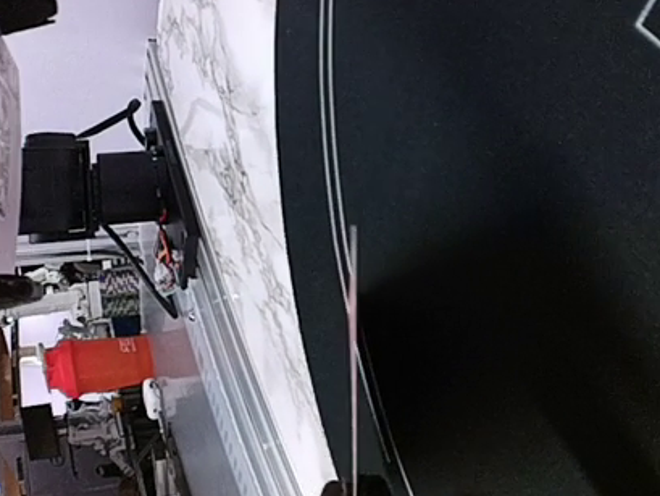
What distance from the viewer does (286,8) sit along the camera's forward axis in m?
0.204

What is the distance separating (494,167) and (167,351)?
0.561m

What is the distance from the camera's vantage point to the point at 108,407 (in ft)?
9.831

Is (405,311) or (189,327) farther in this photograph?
(189,327)

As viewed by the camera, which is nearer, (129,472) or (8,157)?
(8,157)

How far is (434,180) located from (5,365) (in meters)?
4.128

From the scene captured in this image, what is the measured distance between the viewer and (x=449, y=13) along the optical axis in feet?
0.385

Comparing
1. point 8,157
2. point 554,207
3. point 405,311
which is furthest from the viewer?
point 405,311

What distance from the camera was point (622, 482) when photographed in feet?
0.278

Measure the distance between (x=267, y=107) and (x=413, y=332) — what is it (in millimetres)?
135

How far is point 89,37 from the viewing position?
572mm

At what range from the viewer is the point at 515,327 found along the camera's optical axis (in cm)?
11.0

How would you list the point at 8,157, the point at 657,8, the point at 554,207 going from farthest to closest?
the point at 8,157, the point at 554,207, the point at 657,8

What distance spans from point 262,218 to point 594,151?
0.186m

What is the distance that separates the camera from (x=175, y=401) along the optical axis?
613mm

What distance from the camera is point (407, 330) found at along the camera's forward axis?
0.147 meters

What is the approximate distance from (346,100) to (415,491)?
11.8 centimetres

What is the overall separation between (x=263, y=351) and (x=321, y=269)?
97mm

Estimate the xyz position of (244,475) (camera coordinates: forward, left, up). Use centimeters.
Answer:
(34.5, 5.7, -15.0)

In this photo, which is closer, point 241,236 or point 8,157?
point 8,157

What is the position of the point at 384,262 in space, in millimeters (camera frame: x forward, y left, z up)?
(155, -15, -4)

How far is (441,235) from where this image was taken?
130 millimetres

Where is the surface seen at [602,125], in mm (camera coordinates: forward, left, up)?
(85, -46, 20)
